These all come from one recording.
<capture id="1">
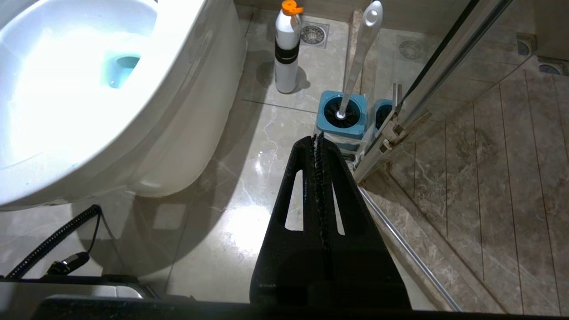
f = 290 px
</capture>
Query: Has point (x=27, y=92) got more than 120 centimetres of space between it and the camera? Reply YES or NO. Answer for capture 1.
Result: NO
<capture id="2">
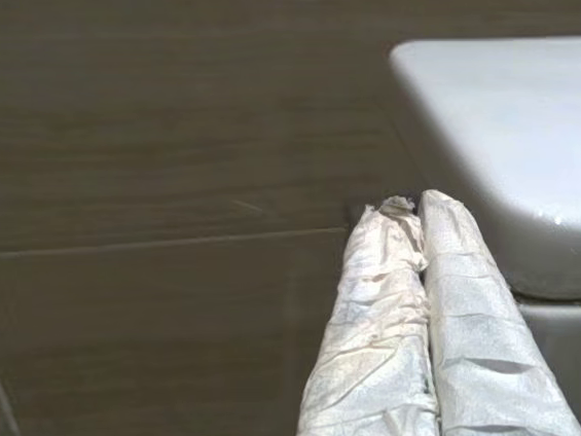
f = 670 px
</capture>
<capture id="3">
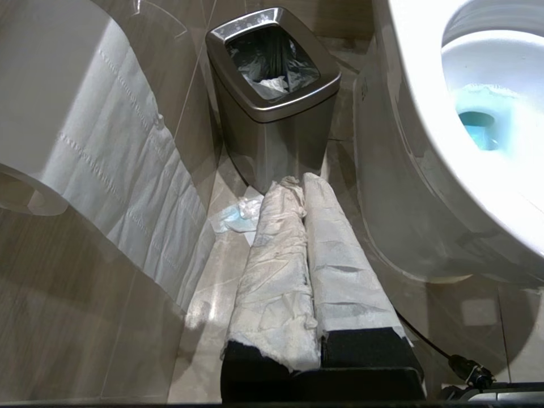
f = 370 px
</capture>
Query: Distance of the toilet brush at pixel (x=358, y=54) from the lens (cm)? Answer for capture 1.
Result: 43.1 centimetres
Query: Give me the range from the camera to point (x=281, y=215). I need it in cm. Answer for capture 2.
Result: 47.3 centimetres
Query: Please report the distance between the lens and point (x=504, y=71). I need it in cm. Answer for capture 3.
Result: 59.5 centimetres
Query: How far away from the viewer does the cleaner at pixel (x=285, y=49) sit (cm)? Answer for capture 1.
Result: 66.6 centimetres
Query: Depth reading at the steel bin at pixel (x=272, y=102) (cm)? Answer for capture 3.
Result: 59.9 centimetres
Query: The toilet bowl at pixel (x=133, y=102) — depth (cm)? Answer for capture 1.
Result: 34.8 centimetres
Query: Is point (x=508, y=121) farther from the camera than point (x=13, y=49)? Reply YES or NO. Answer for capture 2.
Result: NO
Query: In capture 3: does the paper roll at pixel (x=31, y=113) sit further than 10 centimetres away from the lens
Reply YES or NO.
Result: YES
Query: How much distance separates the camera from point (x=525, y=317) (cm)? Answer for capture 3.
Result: 70.3 centimetres
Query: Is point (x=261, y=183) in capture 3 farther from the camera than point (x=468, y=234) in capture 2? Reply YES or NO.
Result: YES
